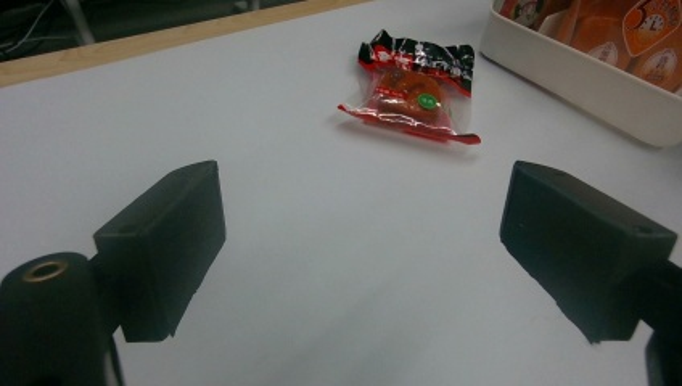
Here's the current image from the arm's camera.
Input: What's nearer the camera in this picture, the surface at (375, 299) or the surface at (652, 176)?
Output: The surface at (375, 299)
Input: At what distance from the camera does the surface at (197, 108) appear in cm? No need to be exact.
Output: 28 cm
Input: How far does the tray @ (579, 79) sit from the surface at (332, 134) in cm? No need to be exact.
Output: 25 cm
